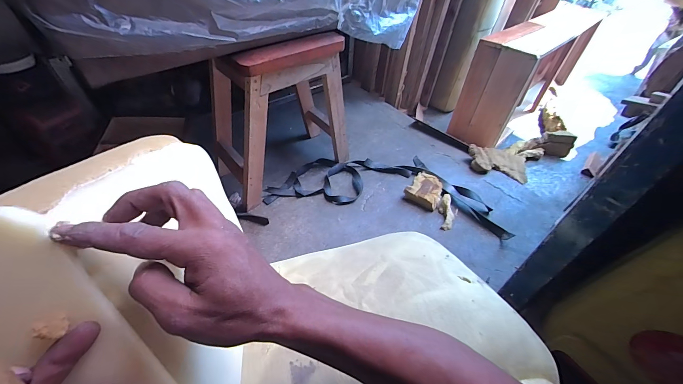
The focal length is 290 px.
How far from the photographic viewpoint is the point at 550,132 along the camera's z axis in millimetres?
1525

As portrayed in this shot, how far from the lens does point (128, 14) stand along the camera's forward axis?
0.55 metres

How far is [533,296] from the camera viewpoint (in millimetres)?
590

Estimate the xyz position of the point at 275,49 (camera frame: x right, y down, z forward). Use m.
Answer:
(-0.167, -0.362, 0.747)

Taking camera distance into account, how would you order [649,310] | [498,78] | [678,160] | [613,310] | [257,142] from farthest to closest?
[498,78], [257,142], [613,310], [649,310], [678,160]

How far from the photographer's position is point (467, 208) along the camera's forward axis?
1.03 metres

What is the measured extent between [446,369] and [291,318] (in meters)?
0.13

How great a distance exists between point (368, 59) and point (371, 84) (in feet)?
0.41

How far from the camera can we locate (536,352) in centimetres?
36.5

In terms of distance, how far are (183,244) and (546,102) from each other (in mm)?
2092

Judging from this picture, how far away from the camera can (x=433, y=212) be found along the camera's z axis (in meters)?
1.01

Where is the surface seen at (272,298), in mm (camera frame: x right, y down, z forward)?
(-50, 77, 213)

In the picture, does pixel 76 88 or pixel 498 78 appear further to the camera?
pixel 498 78

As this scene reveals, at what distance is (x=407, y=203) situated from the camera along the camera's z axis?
3.392ft

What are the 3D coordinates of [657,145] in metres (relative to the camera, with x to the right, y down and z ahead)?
(0.428, -0.064, 0.398)

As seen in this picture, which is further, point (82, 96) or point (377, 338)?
point (82, 96)

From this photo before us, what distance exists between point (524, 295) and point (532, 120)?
141.0cm

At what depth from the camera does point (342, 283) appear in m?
0.47

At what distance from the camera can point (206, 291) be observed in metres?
0.19

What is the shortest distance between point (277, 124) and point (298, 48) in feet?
2.06

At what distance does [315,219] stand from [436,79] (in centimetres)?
110.9

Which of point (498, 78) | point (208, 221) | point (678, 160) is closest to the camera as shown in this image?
point (208, 221)

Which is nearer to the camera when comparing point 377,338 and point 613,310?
point 377,338
